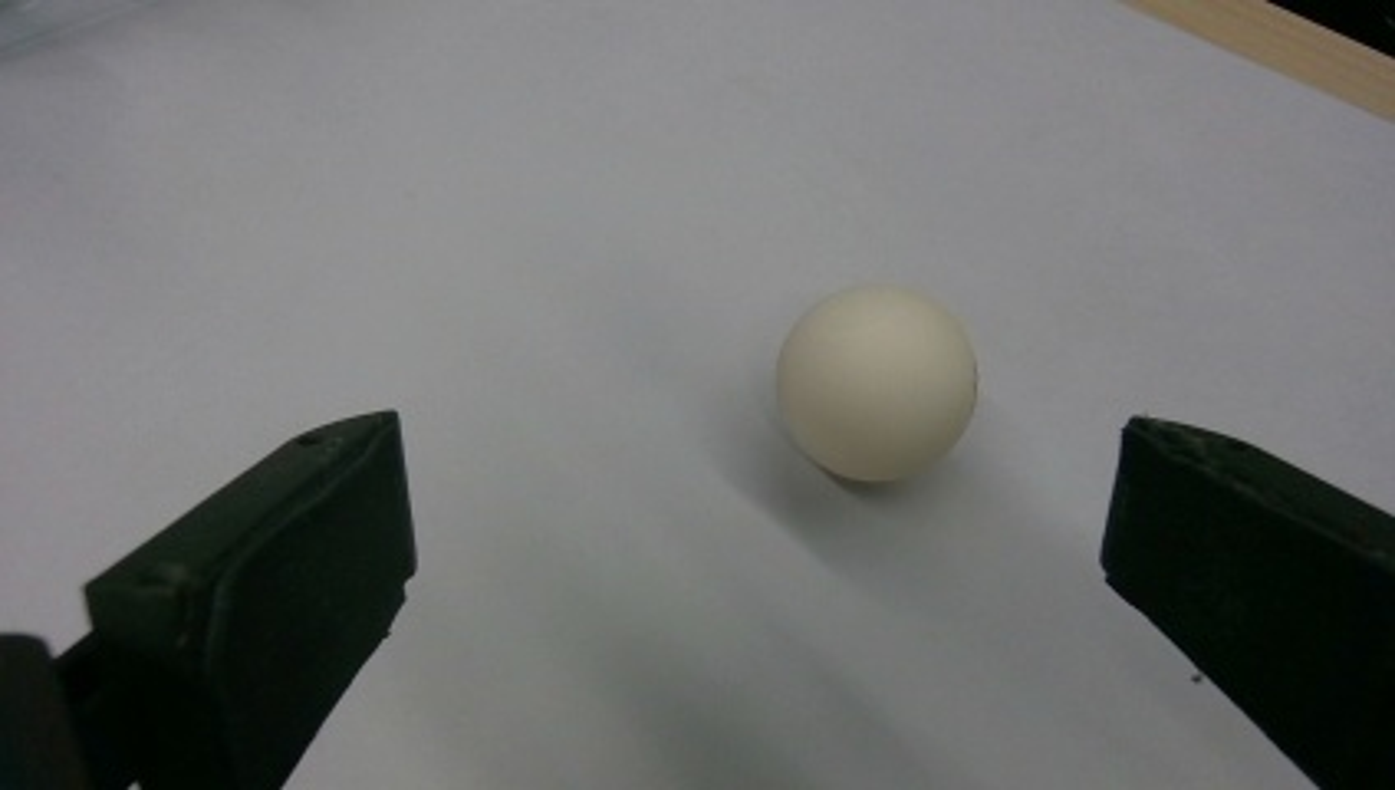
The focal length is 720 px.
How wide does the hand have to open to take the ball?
approximately 4 centimetres
